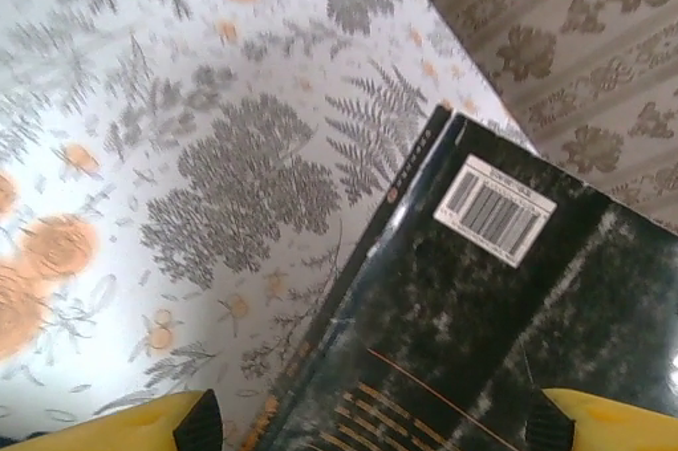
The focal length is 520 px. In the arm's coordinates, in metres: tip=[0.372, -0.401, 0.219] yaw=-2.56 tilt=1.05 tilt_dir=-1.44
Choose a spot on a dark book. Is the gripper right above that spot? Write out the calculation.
Dark book: at (498, 280)
Where the gripper would land: (110, 449)
Error right in the picture ≈ 0.094 m
Error up in the picture ≈ 0.058 m
Picture right, in the arm's axes = (cos(yaw), sin(yaw)) = (cos(-2.56), sin(-2.56)) = (-0.836, -0.549)
Picture up, in the arm's axes = (-sin(yaw), cos(yaw)) = (0.549, -0.836)
Move = error right × picture right + error up × picture up = 0.094 × (-0.836, -0.549) + 0.058 × (0.549, -0.836) = (-0.047, -0.100) m
Target = tip + move = (0.372, -0.401) + (-0.047, -0.100) = (0.325, -0.501) m
Length of the move = √((-0.047)² + (-0.100)²) = 0.110 m
Lined up (within 0.02 m)? 0.110 ≥ 0.02, so no
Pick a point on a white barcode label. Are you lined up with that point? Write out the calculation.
White barcode label: at (486, 204)
Where the gripper would land: (110, 449)
Error right in the picture ≈ 0.082 m
Error up in the picture ≈ 0.083 m
Picture right, in the arm's axes = (cos(yaw), sin(yaw)) = (cos(-2.56), sin(-2.56)) = (-0.836, -0.549)
Picture up, in the arm's axes = (-sin(yaw), cos(yaw)) = (0.549, -0.836)
Move = error right × picture right + error up × picture up = 0.082 × (-0.836, -0.549) + 0.083 × (0.549, -0.836) = (-0.023, -0.114) m
Target = tip + move = (0.372, -0.401) + (-0.023, -0.114) = (0.349, -0.515) m
Length of the move = √((-0.023)² + (-0.114)²) = 0.116 m
Lined up (within 0.02 m)? 0.116 ≥ 0.02, so no
